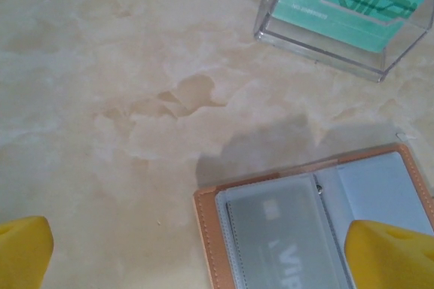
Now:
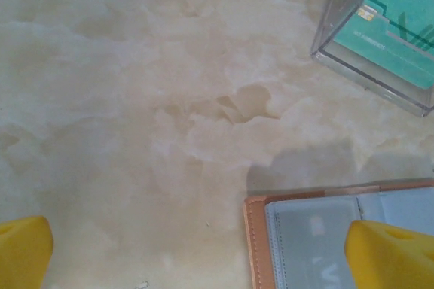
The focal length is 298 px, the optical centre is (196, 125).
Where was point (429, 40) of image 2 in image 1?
[369, 2]
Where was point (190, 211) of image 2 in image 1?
[139, 213]
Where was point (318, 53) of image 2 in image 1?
[259, 33]
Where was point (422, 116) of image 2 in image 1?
[378, 81]
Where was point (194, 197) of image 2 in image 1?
[141, 198]
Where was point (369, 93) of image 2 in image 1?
[320, 66]
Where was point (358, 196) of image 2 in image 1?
[315, 173]
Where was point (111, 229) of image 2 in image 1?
[58, 241]
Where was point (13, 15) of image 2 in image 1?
out of view
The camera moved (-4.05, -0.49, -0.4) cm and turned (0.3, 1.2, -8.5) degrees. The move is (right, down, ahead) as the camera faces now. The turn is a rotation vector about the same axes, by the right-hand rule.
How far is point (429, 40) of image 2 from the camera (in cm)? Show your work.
In image 1: (369, 2)
Lens distortion: too large to triangulate
Estimated depth ~ 21.0 cm
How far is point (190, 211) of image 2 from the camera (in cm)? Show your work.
In image 1: (139, 213)
Lens distortion: small
Without the rotation = (139, 213) rotated by (-0.3, -1.2, 8.5) degrees = (120, 205)
Disparity in x = 120 - 190 = -70 px
Pixels from centre = 120 - 196 = -76 px
Depth = (focal length * move right - pixels from centre * move ahead) / disparity = (298 * (-4.05) - (-76) * (-0.4)) / (-70) = (-1206.9 - 30.4) / (-70) = -1237.3 / (-70) = 17.7 cm
